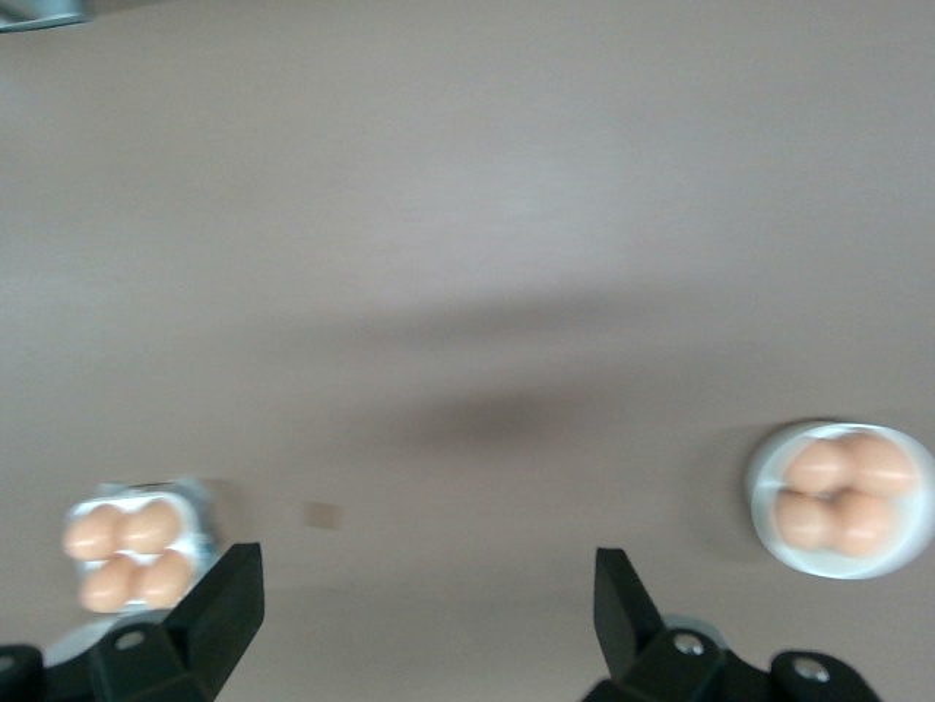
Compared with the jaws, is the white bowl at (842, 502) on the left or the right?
Horizontally, the white bowl at (842, 502) is offset from the gripper to the right.
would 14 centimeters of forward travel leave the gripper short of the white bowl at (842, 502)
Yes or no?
yes
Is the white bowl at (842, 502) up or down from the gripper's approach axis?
In the gripper's own frame, pointing straight at the white bowl at (842, 502) requires the gripper to move down.
